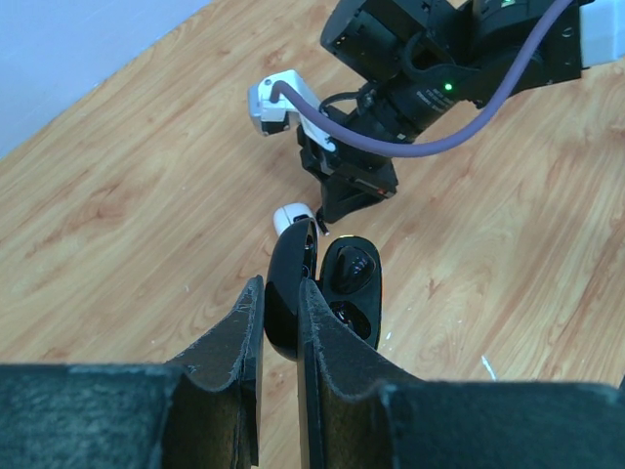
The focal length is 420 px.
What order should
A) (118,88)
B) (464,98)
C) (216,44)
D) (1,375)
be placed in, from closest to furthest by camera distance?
(1,375)
(464,98)
(118,88)
(216,44)

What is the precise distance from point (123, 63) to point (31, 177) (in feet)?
0.657

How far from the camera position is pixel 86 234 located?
465mm

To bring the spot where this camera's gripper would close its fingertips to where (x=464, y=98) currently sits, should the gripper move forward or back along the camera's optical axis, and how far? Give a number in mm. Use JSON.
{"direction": "forward", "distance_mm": 168}

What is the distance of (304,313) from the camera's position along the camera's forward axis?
0.113 m

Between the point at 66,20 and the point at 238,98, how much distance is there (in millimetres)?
216

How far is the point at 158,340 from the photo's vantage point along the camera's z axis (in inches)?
16.70

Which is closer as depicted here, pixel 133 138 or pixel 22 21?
pixel 22 21

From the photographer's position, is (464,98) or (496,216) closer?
(464,98)

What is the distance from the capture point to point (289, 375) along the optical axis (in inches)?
16.59

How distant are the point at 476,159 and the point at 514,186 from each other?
5.6 centimetres

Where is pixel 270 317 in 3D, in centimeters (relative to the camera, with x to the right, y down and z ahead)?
(-1.4, 2.7, 13.8)

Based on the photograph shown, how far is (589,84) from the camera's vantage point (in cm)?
61.8

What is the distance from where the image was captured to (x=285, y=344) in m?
0.137

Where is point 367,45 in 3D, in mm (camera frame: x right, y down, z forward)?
(39, -134, 302)

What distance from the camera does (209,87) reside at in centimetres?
56.6

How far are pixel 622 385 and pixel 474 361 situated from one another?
0.506 feet

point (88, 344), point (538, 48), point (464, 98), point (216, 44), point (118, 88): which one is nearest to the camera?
point (538, 48)

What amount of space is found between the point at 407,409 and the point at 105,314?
0.462 metres

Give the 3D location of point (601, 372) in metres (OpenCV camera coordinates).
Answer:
(0.297, 0.143, 0.448)

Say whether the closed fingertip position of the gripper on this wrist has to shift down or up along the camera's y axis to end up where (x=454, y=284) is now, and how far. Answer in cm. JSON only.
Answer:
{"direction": "down", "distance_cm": 3.7}

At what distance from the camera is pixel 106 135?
0.521 m

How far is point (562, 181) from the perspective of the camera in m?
0.544

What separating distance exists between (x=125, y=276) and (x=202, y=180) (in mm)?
144

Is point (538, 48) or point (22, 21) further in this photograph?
point (22, 21)

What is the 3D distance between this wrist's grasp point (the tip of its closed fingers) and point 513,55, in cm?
22.8

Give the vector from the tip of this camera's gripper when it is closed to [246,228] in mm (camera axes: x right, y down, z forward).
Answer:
(-66, -26, 335)
